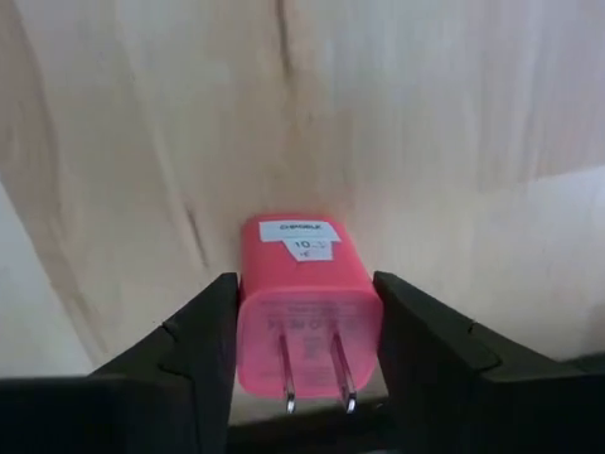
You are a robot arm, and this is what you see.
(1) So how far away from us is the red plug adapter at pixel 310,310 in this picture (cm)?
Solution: Approximately 8.8 centimeters.
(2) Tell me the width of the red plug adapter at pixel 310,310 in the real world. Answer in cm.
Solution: Approximately 3.2 centimeters.
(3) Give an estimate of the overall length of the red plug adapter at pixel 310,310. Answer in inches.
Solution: Approximately 2.0 inches.
